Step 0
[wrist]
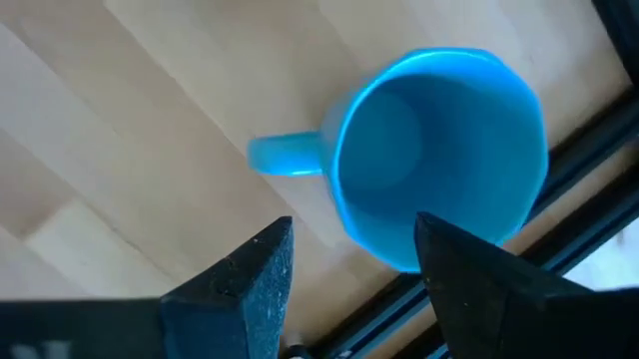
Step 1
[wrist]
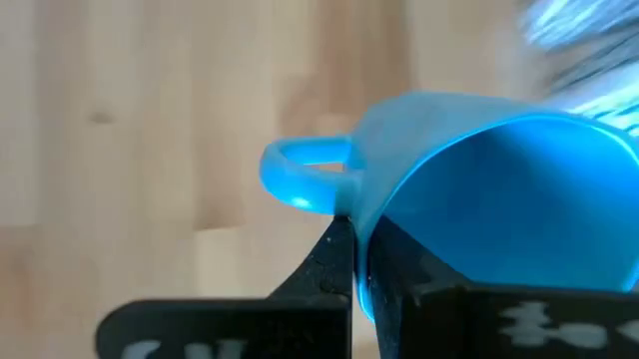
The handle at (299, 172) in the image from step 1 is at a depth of 4.4 inches.
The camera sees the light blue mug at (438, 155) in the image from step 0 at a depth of 7.5 inches.
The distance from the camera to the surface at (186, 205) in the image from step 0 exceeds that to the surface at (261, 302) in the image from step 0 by 5.5 inches.
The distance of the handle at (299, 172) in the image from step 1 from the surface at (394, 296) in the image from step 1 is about 2.4 inches.
